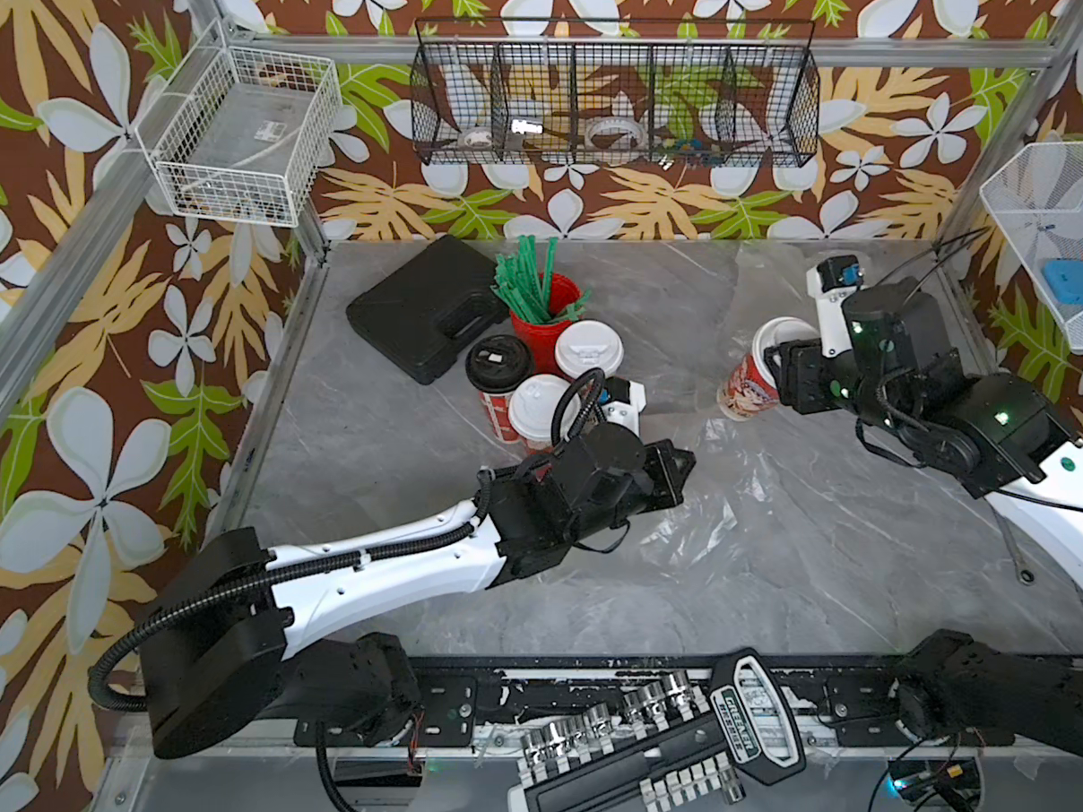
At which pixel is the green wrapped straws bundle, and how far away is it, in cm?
(524, 277), 96.2 cm
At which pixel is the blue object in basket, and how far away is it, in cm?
(1072, 278), 82.2 cm
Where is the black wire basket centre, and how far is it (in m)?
(529, 91), 1.011 m
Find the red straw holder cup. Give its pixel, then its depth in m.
(536, 341), 0.878 m
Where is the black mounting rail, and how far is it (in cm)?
(449, 703), 75.9 cm
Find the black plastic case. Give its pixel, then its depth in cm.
(429, 306), 107.3 cm
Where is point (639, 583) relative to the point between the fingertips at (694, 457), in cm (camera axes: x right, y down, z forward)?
-6.5, 14.2, -1.3
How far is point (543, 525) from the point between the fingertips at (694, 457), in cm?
23.9
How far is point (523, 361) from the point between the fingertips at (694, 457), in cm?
24.9
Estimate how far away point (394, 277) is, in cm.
111.2
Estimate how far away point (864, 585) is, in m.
0.85
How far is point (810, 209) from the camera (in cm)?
121.3
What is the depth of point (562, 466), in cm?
58.5
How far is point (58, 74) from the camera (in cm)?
66.2
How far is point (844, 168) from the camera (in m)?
1.14
